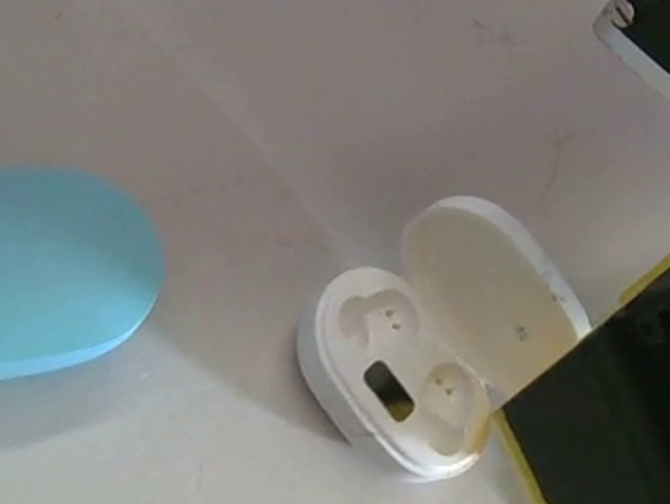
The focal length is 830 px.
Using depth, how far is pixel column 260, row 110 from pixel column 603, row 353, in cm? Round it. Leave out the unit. 12
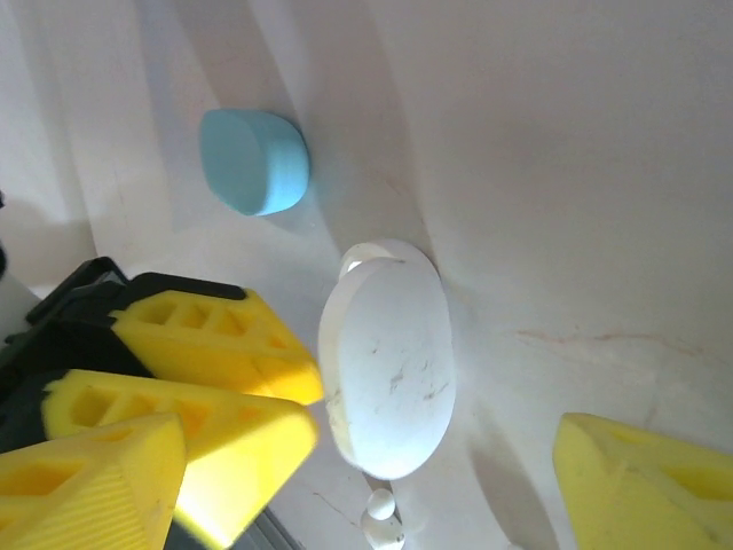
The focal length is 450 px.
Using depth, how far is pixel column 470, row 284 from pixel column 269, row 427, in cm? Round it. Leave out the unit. 7
